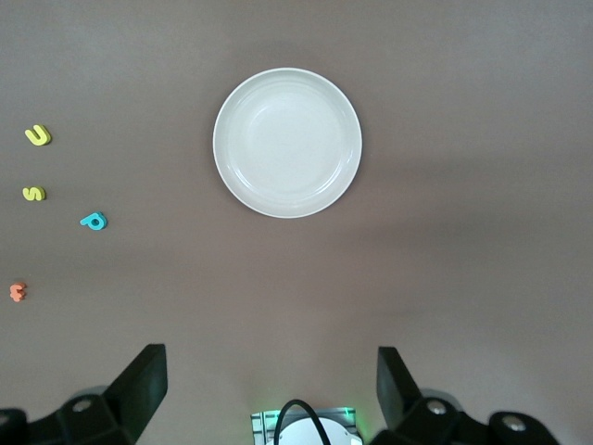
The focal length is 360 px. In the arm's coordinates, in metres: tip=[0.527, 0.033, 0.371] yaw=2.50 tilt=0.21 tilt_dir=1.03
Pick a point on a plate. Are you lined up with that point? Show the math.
Plate: pixel (287, 139)
Where the gripper would land: (282, 183)
Error right in the image ≈ 0.010 m
Error up in the image ≈ 0.062 m
Image right, in the arm's axes = (cos(yaw), sin(yaw)) = (cos(2.50), sin(2.50)) = (-0.801, 0.598)
Image up, in the arm's axes = (-sin(yaw), cos(yaw)) = (-0.598, -0.801)
Move = error right · image right + error up · image up = 0.010 · (-0.801, 0.598) + 0.062 · (-0.598, -0.801) = (-0.045, -0.044) m
Goal = tip + move = (0.527, 0.033) + (-0.045, -0.044) = (0.482, -0.011) m
Length of the move = √((-0.045)² + (-0.044)²) = 0.063 m
Lined up (within 0.02 m)? 0.063 ≥ 0.02, so no
